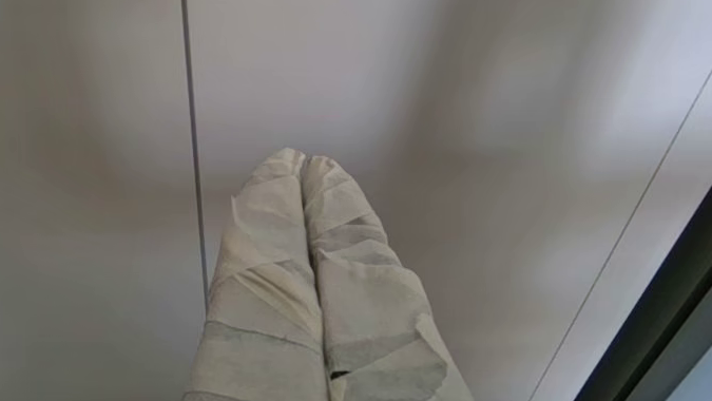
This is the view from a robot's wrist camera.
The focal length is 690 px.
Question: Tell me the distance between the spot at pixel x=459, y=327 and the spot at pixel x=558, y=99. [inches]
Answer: 13.6 in.

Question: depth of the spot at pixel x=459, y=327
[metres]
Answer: 0.894 m.

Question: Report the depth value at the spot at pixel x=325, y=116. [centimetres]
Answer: 63.2 cm.

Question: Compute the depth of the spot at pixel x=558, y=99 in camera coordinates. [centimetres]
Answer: 66.1 cm.

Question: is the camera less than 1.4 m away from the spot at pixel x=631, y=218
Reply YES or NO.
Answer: YES.

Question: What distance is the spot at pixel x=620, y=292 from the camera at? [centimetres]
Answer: 88.8 cm.

